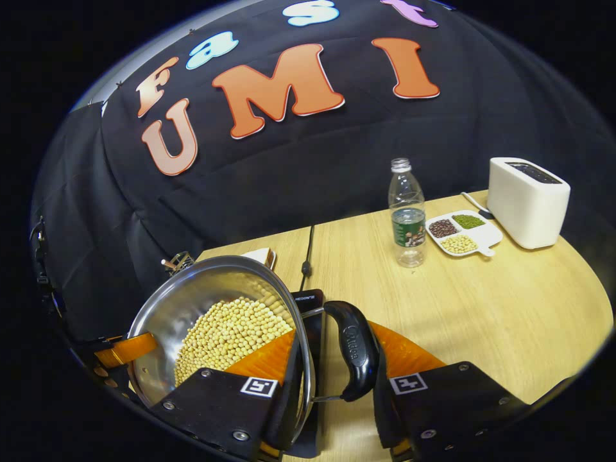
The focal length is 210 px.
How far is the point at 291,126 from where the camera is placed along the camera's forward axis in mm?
529

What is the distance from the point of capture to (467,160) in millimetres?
499

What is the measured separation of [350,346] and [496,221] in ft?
1.670

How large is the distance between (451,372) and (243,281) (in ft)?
0.718

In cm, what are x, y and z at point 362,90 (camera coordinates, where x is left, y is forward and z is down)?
(-14.2, 44.7, -46.2)

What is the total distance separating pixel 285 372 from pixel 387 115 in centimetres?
66.0

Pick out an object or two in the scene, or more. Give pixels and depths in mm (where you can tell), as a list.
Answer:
- cable [307,269]
- white toaster [527,201]
- water bottle [407,212]
- pot [201,295]: 246 mm

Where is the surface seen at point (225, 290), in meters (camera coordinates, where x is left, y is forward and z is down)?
(0.109, 0.242, 0.086)

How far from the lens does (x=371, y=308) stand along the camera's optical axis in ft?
1.019

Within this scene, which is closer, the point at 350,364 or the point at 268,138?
the point at 350,364

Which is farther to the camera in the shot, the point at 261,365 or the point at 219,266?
the point at 219,266

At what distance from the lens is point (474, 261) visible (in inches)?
11.55

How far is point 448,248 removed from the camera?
1.086 ft

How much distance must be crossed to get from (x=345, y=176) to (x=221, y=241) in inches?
21.30

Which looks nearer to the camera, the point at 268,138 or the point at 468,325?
the point at 468,325

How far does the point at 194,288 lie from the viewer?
0.798 ft

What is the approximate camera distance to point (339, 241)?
0.519 m

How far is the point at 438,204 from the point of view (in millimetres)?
507
